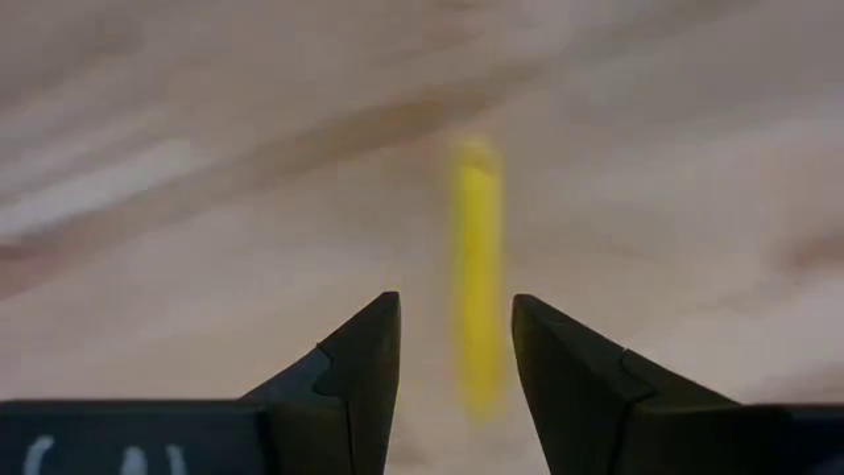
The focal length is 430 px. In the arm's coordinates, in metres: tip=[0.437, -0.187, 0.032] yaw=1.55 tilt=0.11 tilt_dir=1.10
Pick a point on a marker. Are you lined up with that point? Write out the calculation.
Marker: pixel (478, 264)
Going straight down, the gripper lands at: (452, 280)
Error right in the picture ~ 0.008 m
Error up in the picture ~ 0.006 m
Picture right, in the arm's axes = (cos(yaw), sin(yaw)) = (cos(1.55), sin(1.55)) = (0.021, 1.000)
Picture up, in the arm's axes = (-sin(yaw), cos(yaw)) = (-1.000, 0.021)
Move = error right * picture right + error up * picture up = 0.008 * (0.021, 1.000) + 0.006 * (-1.000, 0.021) = (-0.006, 0.008) m
Target = tip + move = (0.437, -0.187) + (-0.006, 0.008) = (0.431, -0.179) m
Length of the move = sqrt((-0.006)**2 + 0.008**2) = 0.010 m
Lined up (within 0.02 m)? 0.010 < 0.02, so yes
